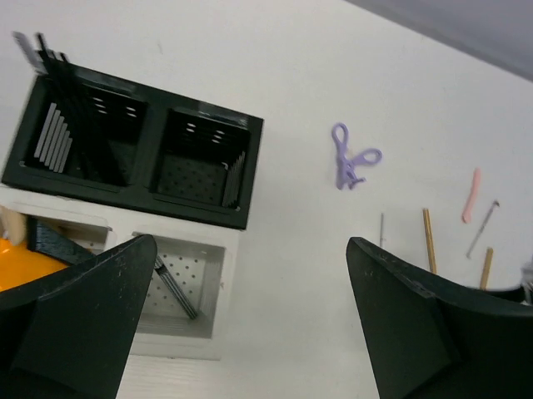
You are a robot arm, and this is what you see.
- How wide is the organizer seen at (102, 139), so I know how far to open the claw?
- 4.1 in.
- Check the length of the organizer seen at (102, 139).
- 7.3 in.
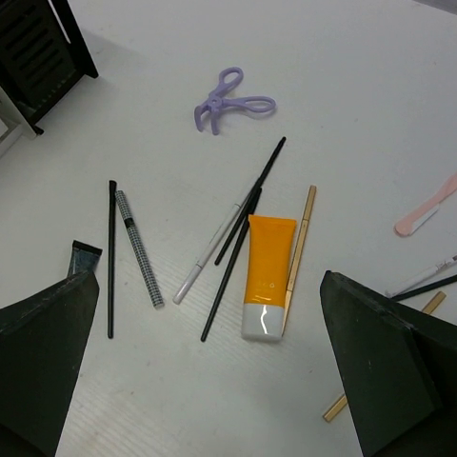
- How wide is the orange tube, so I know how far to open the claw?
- 1.3 in.
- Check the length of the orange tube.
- 4.5 in.
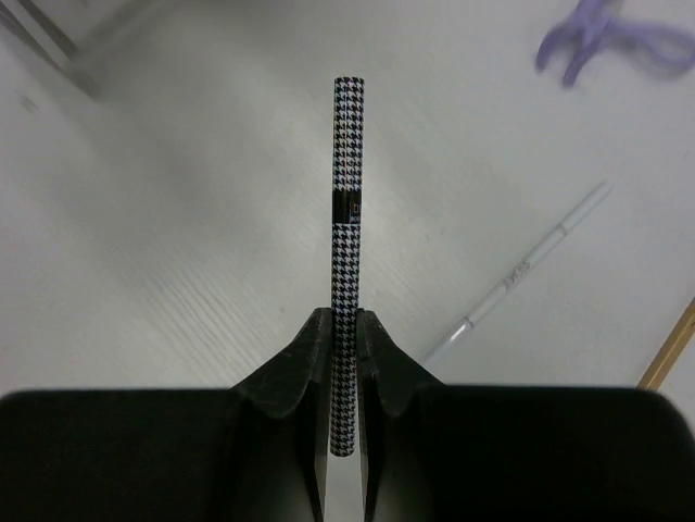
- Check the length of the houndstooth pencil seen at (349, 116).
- 4.8 in.
